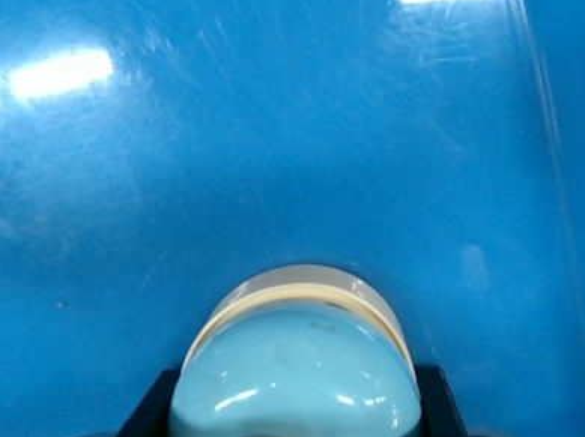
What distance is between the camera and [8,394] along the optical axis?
0.548ft

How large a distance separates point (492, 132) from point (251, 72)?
0.061 metres

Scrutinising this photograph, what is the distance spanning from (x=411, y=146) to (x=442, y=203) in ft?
0.054

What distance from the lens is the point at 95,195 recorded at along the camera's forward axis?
0.153 meters

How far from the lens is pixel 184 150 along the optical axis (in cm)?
14.8

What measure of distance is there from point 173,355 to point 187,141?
0.057 metres

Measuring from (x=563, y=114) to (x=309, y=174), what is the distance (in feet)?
0.206

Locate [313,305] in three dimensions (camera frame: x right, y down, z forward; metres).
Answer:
(0.005, 0.020, 0.133)

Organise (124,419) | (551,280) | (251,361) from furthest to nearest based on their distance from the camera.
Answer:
(124,419)
(551,280)
(251,361)

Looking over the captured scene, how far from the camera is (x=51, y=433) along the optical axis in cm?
16.8

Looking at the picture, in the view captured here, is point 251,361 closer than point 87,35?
Yes

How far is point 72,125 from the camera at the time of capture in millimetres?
150

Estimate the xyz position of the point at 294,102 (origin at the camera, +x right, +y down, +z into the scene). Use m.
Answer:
(0.001, -0.029, 0.143)

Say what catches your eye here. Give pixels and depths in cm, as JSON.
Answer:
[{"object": "tray floor", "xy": [304, 44], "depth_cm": 14.0}, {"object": "blue bell", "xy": [298, 428], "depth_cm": 11.7}]

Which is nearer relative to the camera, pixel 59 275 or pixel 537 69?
pixel 537 69

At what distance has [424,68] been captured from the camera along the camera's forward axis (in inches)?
5.42

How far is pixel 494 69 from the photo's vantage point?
0.445ft

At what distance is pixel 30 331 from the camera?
0.163m
